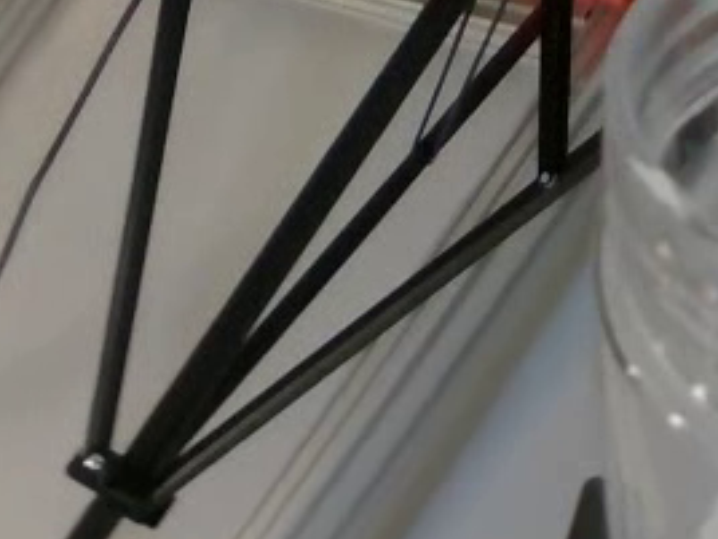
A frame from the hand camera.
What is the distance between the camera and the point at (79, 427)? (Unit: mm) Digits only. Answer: 1841
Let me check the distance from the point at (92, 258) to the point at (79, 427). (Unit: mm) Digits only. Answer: 287
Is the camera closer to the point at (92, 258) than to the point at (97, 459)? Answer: nope
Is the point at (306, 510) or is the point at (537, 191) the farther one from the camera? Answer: point at (306, 510)
